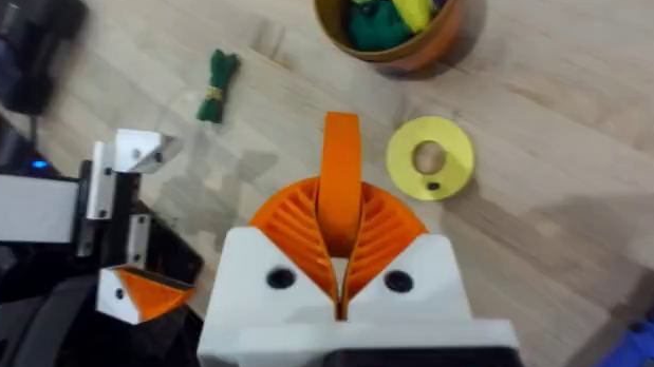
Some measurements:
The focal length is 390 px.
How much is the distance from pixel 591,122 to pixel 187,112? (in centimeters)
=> 50.3cm.
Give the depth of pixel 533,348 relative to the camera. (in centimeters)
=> 37.0cm.
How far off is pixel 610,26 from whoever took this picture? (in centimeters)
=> 36.2cm.
